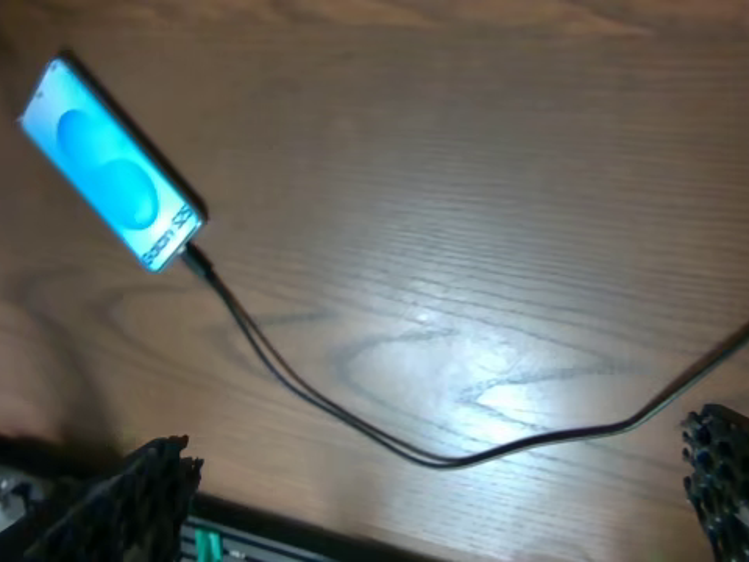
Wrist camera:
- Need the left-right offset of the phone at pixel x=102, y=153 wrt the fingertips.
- 21.8 centimetres left
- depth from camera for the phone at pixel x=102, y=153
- about 34.3 centimetres
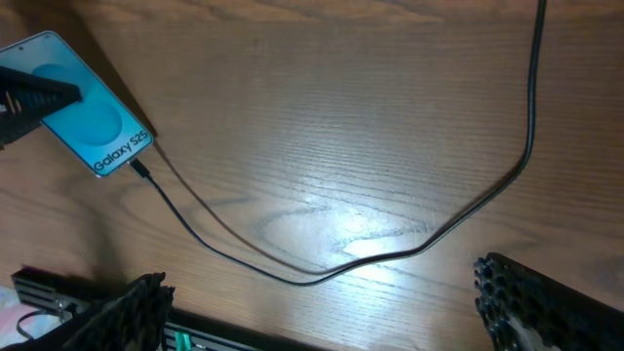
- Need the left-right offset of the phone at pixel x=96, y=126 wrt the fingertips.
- 22.1 centimetres left
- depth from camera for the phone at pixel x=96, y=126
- about 32.4 centimetres
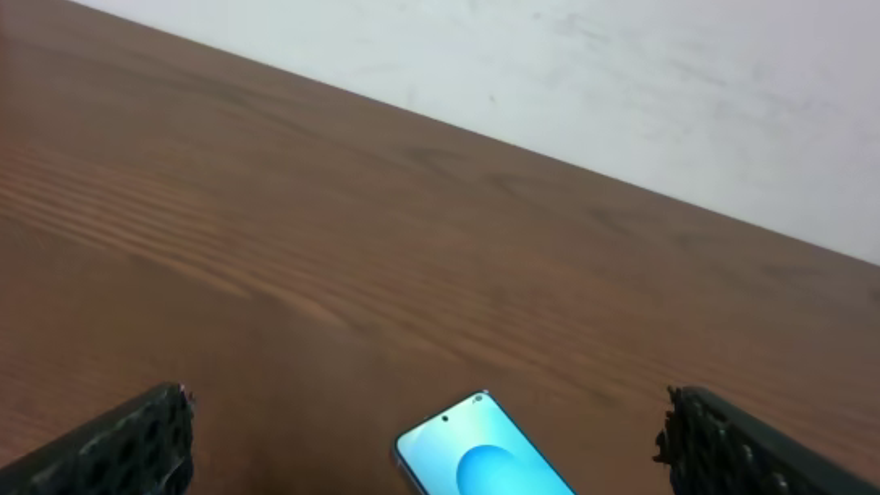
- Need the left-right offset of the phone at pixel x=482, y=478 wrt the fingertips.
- 2.7 centimetres right
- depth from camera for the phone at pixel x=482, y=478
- about 25.6 centimetres
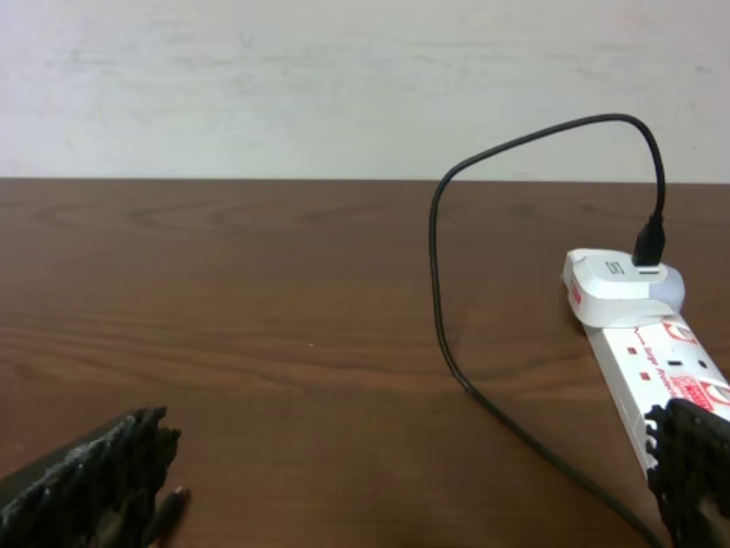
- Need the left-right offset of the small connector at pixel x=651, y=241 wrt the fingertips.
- 16.8 centimetres right
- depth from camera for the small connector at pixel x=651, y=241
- about 32.9 centimetres
